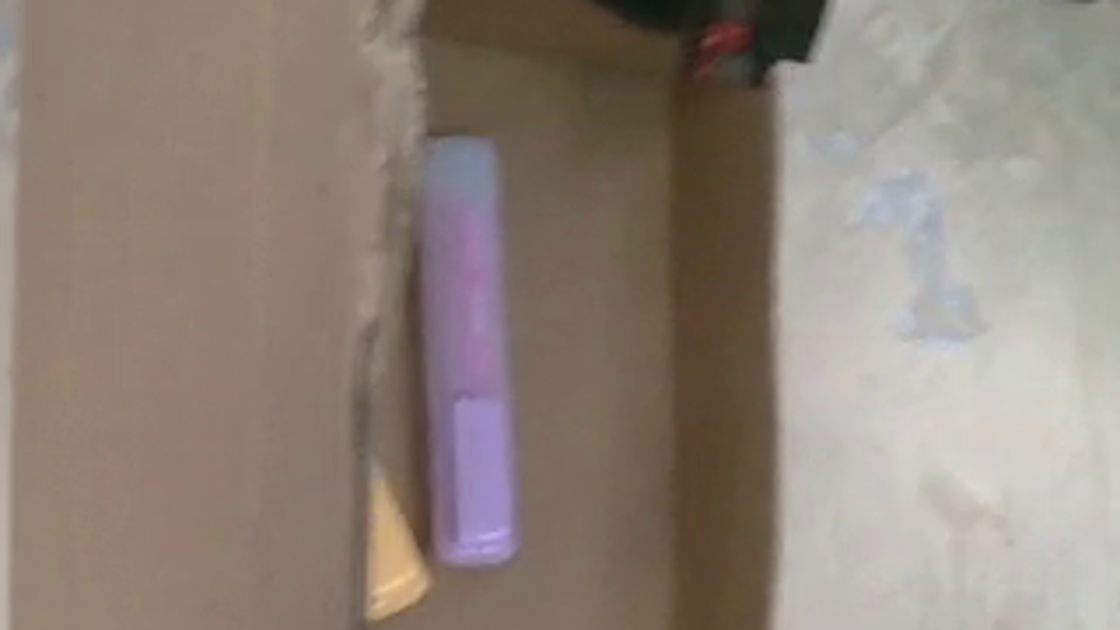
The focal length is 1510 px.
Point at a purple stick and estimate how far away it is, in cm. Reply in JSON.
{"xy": [463, 351], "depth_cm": 40.2}
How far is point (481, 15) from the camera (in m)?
0.416
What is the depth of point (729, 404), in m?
0.421
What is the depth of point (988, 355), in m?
0.470
